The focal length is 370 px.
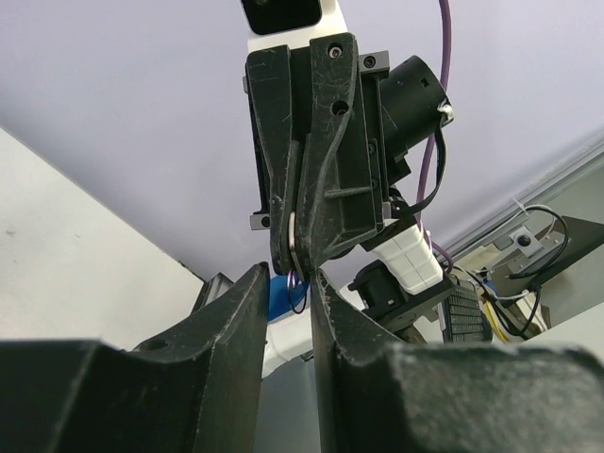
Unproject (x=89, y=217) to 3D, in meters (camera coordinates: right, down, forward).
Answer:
(-0.398, -0.025, 0.696)

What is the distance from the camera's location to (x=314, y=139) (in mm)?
162

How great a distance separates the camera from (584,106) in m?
0.659

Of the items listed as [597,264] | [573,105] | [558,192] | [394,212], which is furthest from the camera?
[597,264]

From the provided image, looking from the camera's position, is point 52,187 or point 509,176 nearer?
point 52,187

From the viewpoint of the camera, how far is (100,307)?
23.57 inches

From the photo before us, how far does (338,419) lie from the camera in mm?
47

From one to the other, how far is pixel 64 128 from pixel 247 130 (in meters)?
0.363

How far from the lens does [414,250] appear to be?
42.0cm

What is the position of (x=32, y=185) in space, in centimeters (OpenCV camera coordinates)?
(-46.8, -7.9, 64.2)

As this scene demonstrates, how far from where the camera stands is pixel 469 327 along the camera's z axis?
826 mm

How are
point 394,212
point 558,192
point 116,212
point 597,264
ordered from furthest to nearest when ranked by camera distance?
point 597,264
point 116,212
point 558,192
point 394,212

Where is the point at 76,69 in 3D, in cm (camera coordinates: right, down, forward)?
(-40.8, -29.5, 67.1)

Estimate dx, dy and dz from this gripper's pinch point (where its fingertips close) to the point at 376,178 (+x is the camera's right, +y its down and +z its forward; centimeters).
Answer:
(4.5, -4.5, 4.8)

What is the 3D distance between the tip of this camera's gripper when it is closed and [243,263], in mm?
724

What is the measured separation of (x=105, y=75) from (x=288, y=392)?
29.01 inches

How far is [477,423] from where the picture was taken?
0.029 meters

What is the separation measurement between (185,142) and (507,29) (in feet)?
1.984

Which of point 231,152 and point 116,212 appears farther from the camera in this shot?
point 116,212

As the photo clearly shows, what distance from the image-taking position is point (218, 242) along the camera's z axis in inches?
32.89

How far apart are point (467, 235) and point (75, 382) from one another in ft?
2.727

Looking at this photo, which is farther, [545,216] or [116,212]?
[116,212]

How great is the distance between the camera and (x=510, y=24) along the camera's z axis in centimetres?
60.6

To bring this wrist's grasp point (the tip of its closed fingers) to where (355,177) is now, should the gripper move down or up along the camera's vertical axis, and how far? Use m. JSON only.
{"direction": "up", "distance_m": 0.045}

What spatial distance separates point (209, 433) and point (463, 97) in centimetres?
72.7

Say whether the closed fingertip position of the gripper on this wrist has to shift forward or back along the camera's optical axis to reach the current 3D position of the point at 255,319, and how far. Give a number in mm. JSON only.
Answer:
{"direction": "back", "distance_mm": 52}

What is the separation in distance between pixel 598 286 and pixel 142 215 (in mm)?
2823
